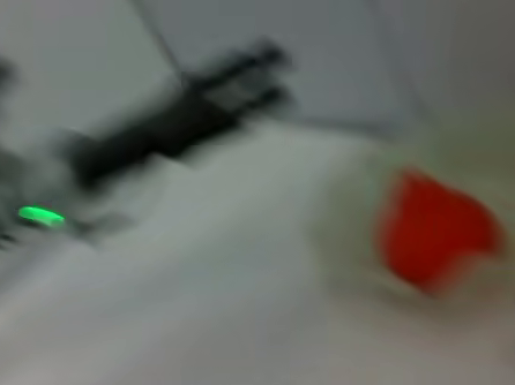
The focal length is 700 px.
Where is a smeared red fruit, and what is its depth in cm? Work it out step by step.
Location: (434, 228)
Edges: (415, 285), (460, 191)
Apparent size = √((460 - 415)² + (285 - 191)²) = 104 px
Real size ≈ 8.1 cm
Distance = focal length · real size / apparent size = 700 · 8.1 / 104 = 54.5 cm
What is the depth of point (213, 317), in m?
0.687
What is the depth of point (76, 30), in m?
0.926
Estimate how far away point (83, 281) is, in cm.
91.0
